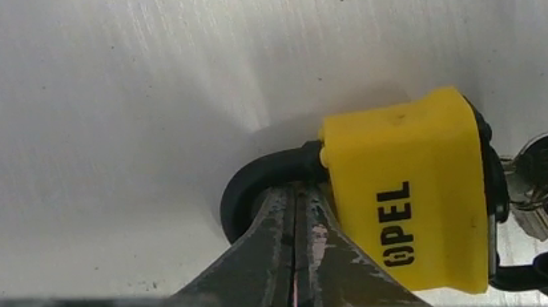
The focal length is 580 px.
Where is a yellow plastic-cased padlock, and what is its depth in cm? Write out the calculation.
Pixel: (402, 150)
Edge pixels: (391, 106), (433, 287)
Size in pixels = √((433 - 391)² + (287 - 106)²) = 186 px
Actual size ≈ 4.4 cm
Depth = focal length × actual size / size in pixels = 580 × 4.4 / 186 = 13.7 cm
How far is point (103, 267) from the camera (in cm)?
14.1
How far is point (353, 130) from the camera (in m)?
0.131
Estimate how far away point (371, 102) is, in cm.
15.3
